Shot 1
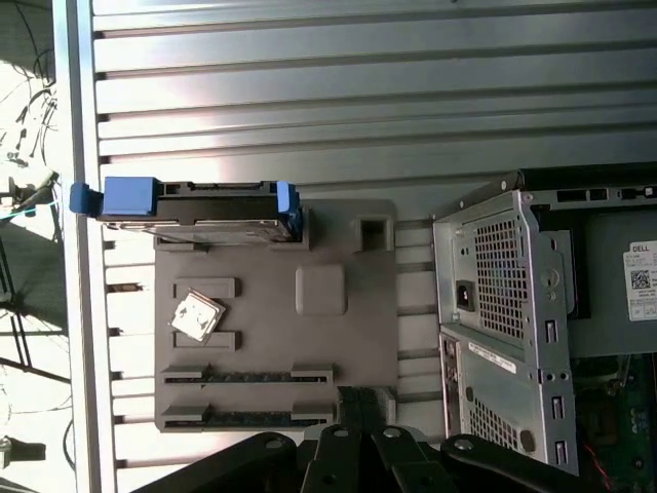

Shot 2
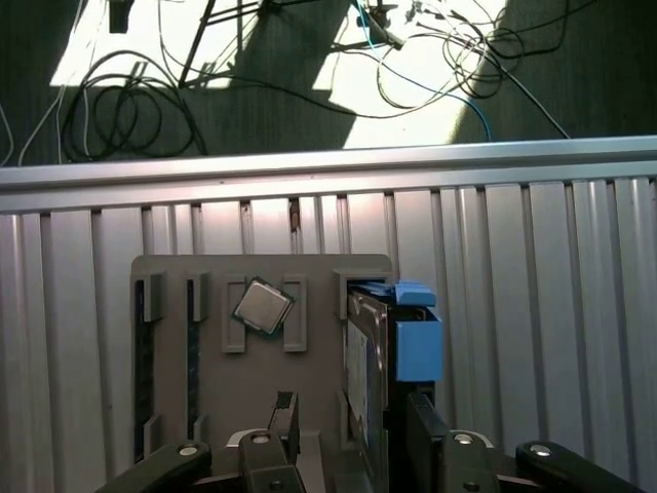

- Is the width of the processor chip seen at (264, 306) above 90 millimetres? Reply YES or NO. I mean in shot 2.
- NO
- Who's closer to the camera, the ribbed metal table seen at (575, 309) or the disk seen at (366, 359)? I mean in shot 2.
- The disk is nearer.
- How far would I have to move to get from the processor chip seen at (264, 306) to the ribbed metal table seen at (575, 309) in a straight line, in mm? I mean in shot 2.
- Roughly 266 millimetres in a straight line.
